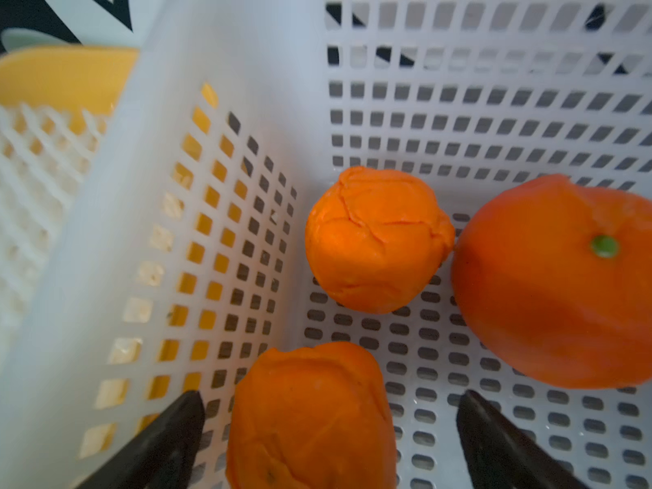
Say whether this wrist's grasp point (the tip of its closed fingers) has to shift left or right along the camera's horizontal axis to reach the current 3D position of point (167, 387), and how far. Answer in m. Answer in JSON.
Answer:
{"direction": "left", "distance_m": 0.057}

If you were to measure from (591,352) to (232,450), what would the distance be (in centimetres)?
12.2

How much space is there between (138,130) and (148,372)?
69mm

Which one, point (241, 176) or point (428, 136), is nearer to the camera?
point (241, 176)

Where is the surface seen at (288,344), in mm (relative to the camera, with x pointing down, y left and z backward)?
(53, 21, -156)

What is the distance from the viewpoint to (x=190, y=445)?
3.35 inches

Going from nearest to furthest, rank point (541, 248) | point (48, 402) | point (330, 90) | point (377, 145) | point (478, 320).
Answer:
point (48, 402)
point (541, 248)
point (478, 320)
point (330, 90)
point (377, 145)

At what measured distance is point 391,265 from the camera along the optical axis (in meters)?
0.10

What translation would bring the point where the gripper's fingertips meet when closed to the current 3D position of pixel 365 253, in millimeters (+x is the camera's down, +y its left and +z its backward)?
(-48, -12, -10)

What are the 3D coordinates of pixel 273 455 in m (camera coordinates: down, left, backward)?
(0.061, 0.016, -0.084)

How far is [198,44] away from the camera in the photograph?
9.7 cm

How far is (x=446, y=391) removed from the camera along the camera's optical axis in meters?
0.14

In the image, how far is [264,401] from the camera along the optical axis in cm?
9.1

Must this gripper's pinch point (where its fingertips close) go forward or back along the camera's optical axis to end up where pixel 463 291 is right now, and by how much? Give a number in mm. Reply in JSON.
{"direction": "forward", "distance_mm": 23}

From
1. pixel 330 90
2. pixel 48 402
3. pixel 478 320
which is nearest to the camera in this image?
pixel 48 402

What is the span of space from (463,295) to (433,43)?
0.322ft

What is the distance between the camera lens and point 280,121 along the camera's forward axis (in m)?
0.14

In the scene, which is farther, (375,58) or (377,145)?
(377,145)

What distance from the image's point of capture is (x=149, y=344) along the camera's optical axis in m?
0.09

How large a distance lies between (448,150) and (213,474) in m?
0.18

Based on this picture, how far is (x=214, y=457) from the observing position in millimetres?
115

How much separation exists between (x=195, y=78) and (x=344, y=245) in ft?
0.25

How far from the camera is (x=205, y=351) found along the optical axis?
109 millimetres

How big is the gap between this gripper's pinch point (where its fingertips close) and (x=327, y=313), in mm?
66

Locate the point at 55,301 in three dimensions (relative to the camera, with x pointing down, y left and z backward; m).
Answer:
(0.013, 0.066, -0.068)

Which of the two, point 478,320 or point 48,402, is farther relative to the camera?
point 478,320
